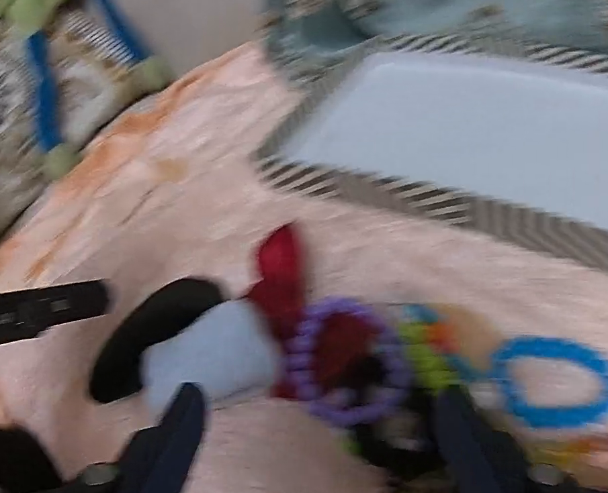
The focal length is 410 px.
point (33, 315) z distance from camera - 5.4 in
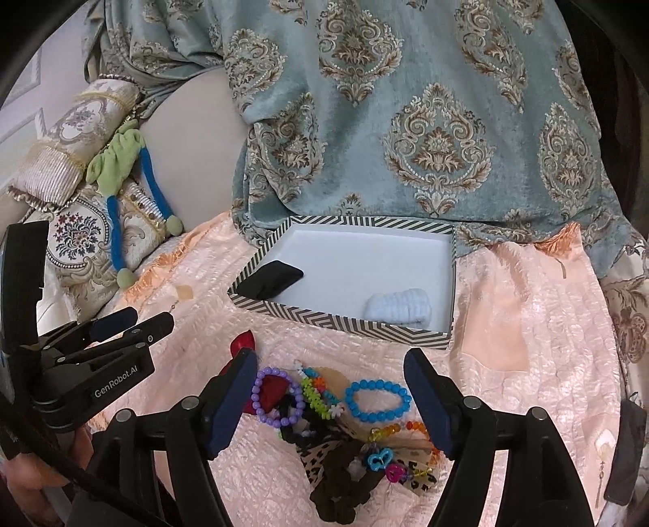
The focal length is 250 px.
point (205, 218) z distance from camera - 29.2 in
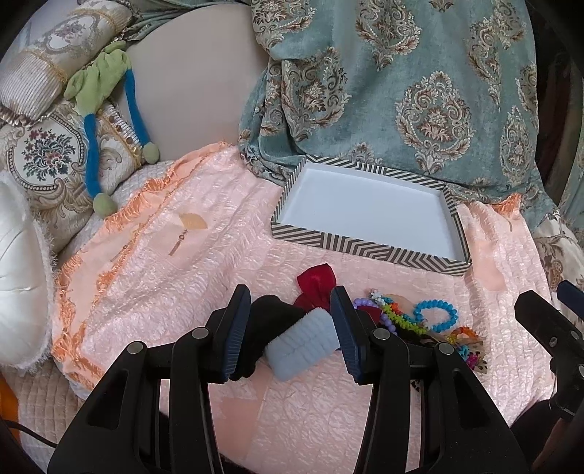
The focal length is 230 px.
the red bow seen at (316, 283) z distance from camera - 10.4 in
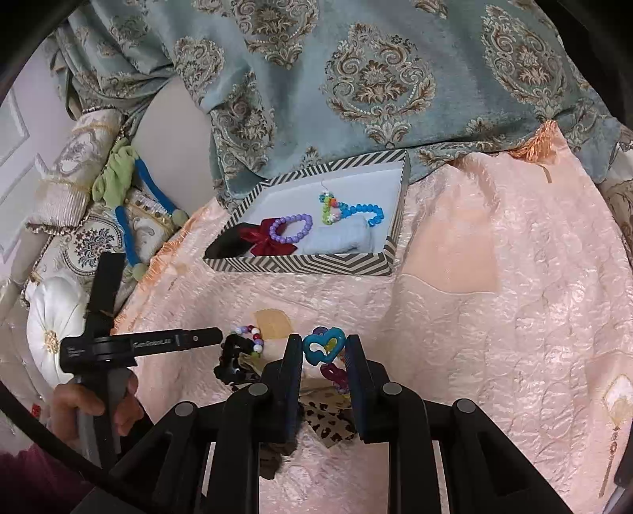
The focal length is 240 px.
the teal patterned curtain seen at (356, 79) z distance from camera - 12.9 in
